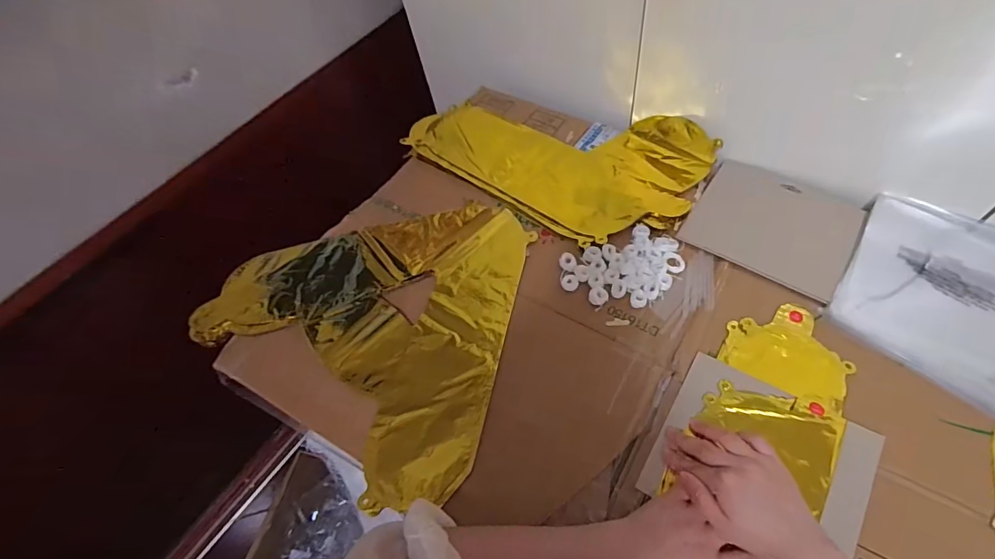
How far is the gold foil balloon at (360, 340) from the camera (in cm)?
53.6
